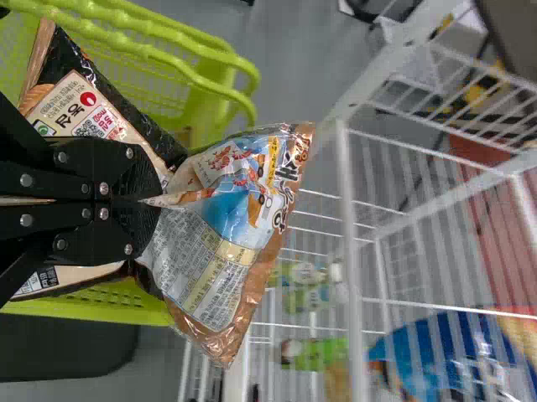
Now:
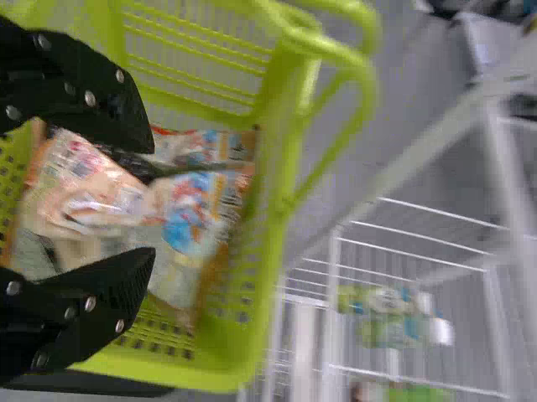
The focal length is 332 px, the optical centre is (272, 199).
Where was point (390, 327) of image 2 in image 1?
[309, 294]
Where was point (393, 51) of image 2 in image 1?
[320, 49]
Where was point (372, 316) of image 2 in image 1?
[296, 287]
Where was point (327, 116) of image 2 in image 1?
[260, 110]
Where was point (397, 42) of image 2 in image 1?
[324, 40]
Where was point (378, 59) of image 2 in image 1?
[307, 57]
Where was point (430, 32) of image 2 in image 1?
[354, 32]
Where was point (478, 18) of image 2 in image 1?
[394, 22]
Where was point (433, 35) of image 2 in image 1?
[356, 35]
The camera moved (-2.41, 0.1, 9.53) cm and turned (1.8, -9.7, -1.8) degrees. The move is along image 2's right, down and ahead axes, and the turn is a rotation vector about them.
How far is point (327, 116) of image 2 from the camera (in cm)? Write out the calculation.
In image 1: (260, 110)
Lens distortion: small
Without the rotation = (260, 110) rotated by (-1.8, 9.7, 1.8) degrees = (319, 121)
Disparity in x = 319 - 327 = -8 px, too small to triangulate
Depth: about 150.4 cm
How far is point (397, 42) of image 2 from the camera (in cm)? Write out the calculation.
In image 1: (324, 40)
Lens distortion: small
Without the rotation = (324, 40) rotated by (-1.8, 9.7, 1.8) degrees = (388, 49)
Disparity in x = 388 - 397 = -9 px, too small to triangulate
Depth: about 183.6 cm
